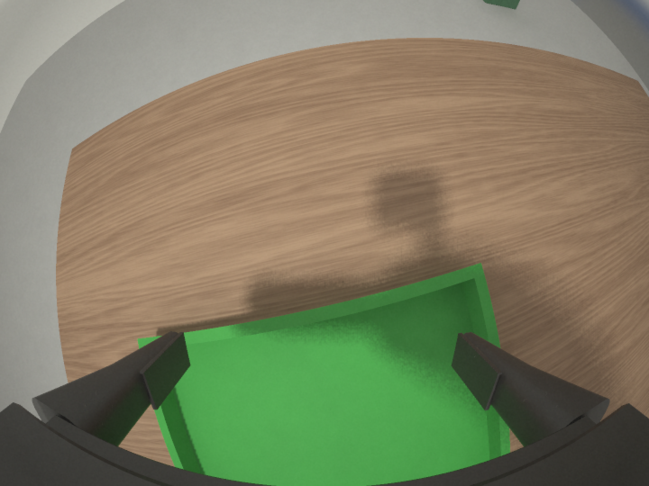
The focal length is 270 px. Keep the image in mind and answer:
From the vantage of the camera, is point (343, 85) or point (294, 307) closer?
point (294, 307)

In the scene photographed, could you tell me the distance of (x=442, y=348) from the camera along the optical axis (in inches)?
6.22

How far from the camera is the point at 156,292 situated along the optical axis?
18.1 centimetres

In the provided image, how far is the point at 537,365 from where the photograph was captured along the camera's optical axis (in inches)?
5.89

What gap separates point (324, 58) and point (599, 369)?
1.336 feet

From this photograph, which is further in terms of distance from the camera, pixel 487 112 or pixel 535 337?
pixel 487 112

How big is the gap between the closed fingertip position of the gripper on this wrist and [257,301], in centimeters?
9.3

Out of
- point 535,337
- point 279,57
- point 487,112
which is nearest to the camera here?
point 535,337

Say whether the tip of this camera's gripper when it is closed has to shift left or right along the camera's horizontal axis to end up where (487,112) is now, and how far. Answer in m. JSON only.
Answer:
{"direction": "right", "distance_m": 0.153}

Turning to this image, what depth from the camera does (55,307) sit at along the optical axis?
982 mm

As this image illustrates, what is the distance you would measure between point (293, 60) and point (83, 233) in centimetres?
27.8

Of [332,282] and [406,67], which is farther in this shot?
[406,67]

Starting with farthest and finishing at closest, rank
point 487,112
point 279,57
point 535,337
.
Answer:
point 279,57 > point 487,112 > point 535,337

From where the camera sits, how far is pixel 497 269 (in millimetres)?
170

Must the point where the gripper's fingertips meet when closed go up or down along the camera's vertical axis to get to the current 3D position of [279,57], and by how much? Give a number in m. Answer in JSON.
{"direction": "up", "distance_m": 0.233}

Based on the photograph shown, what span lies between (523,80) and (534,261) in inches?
8.43

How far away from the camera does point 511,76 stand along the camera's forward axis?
21.2 centimetres

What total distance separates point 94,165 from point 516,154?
0.433 meters

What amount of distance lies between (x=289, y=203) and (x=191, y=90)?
0.178m

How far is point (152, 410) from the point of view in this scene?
0.159m

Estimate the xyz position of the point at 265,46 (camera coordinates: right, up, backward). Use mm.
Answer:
(-342, 1140, -1253)

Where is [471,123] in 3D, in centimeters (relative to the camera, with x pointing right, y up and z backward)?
(13.0, 10.5, -19.8)

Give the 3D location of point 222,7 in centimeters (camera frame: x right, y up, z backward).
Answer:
(-80.4, 185.3, -144.6)

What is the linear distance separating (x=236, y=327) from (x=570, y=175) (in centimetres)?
31.8

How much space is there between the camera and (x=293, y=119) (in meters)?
0.207

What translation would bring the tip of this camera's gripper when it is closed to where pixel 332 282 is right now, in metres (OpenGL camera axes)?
(0.006, 0.017, -0.082)

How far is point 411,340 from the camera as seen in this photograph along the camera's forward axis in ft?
0.528
